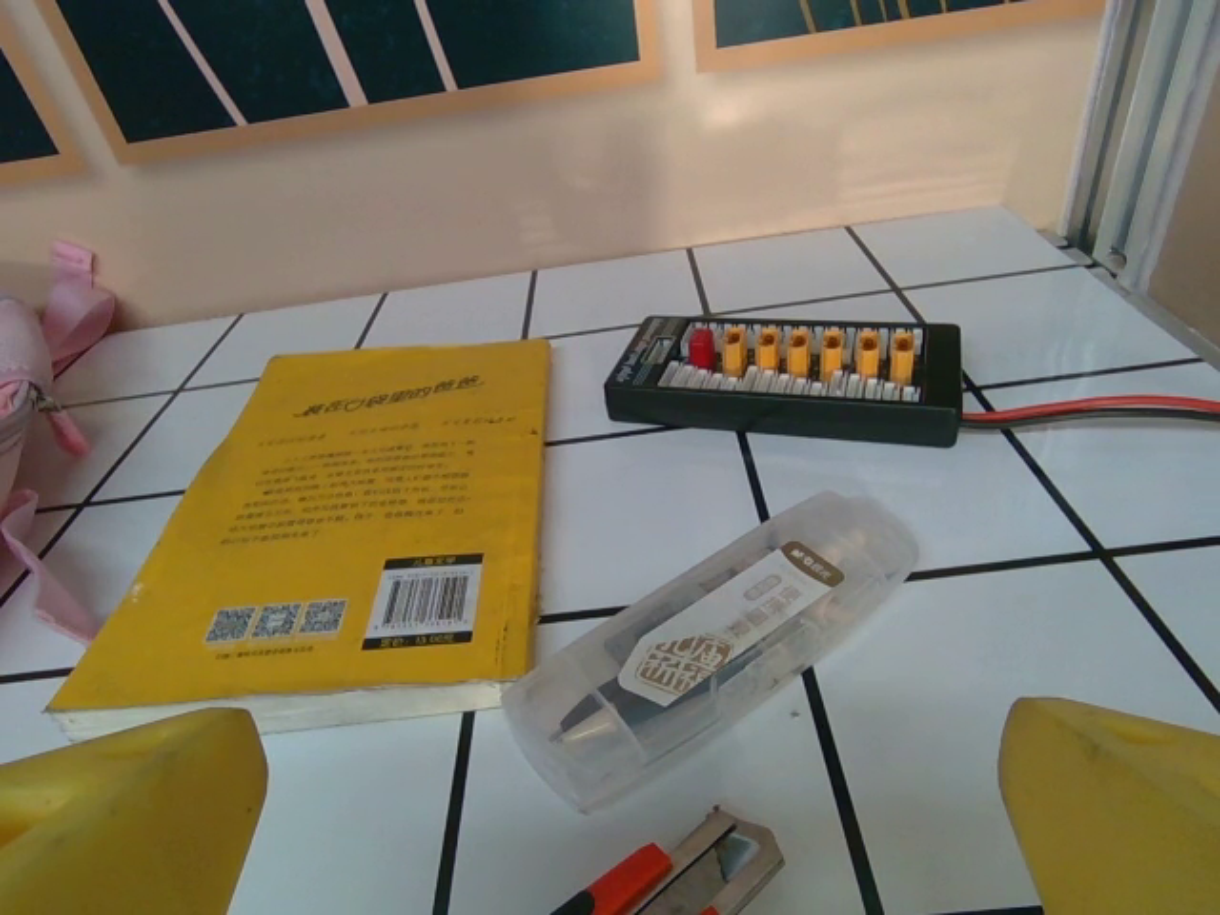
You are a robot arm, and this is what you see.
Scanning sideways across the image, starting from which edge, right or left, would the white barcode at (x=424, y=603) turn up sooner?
left
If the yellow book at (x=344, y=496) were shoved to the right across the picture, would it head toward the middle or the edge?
the middle
